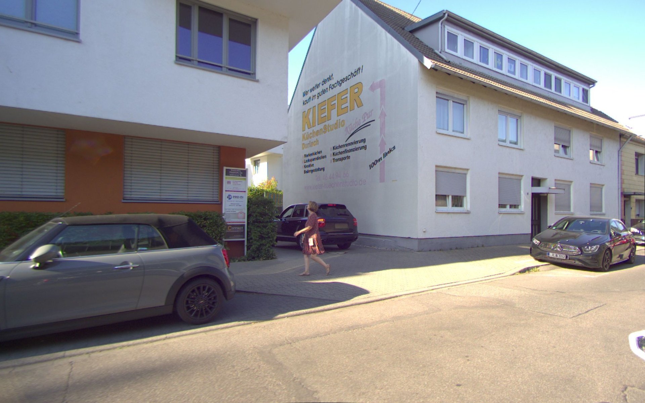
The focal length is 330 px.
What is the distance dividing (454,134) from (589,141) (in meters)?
12.0

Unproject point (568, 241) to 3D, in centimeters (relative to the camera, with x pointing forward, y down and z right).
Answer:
(915, 101, 673)

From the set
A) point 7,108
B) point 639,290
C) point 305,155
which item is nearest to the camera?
point 639,290

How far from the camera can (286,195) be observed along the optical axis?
20378mm

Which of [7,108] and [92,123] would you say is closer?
[7,108]

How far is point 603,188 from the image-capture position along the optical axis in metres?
19.7

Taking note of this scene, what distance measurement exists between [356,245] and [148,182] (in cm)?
663

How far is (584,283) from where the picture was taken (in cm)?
688

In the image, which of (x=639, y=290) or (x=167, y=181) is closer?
(x=639, y=290)

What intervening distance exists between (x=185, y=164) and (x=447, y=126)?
30.6 feet

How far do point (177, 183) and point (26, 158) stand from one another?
3.08 m

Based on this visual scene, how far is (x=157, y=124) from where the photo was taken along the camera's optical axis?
309 inches

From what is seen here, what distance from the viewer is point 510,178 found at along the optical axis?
1467 cm

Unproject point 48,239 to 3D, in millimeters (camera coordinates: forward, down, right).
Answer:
(3611, 376, -3019)

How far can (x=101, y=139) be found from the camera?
25.8 ft

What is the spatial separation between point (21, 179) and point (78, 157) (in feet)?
3.78

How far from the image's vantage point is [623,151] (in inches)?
836

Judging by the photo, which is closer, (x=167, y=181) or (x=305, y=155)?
(x=167, y=181)

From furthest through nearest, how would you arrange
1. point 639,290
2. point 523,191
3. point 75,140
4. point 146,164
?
1. point 523,191
2. point 146,164
3. point 75,140
4. point 639,290

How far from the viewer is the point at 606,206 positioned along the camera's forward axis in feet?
65.2

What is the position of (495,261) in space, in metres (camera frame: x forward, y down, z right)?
(9.31, 1.57, 4.79)

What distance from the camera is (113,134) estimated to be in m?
7.99

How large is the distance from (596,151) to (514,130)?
8.47 meters
